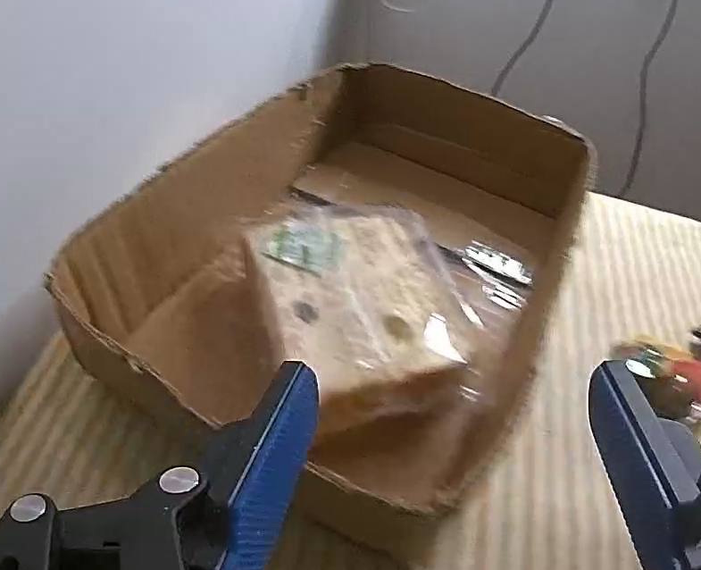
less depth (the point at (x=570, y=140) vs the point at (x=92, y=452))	point at (x=92, y=452)
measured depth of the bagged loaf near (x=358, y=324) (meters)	0.21
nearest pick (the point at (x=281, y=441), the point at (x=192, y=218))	point at (x=281, y=441)
